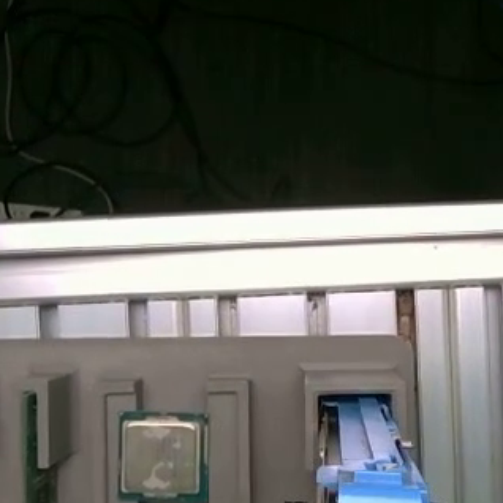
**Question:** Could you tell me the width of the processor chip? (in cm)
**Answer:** 4

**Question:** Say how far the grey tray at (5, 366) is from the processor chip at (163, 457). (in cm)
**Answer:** 8

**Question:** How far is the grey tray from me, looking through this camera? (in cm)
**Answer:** 27

